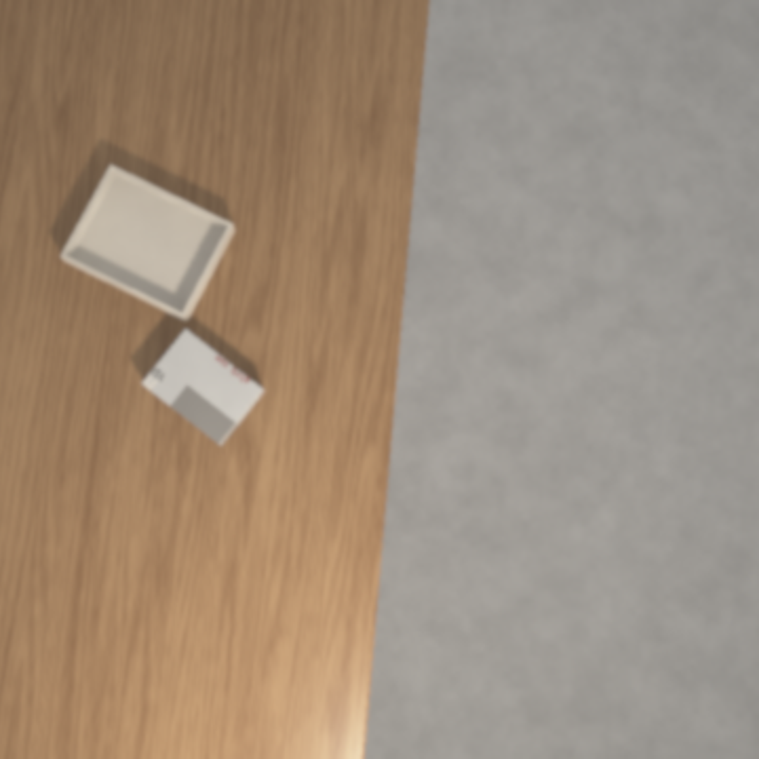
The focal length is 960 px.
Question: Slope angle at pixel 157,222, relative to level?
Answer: 0 deg

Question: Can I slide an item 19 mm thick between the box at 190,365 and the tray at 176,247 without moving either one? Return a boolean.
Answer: False

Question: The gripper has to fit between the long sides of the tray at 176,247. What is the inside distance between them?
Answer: 84 mm

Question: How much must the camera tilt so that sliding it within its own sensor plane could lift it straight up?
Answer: 82 deg

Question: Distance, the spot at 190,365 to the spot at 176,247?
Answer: 108 mm

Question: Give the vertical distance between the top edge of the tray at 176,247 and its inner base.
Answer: 16 mm

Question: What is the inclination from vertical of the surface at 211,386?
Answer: 90 deg

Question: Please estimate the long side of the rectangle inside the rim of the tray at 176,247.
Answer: 111 mm

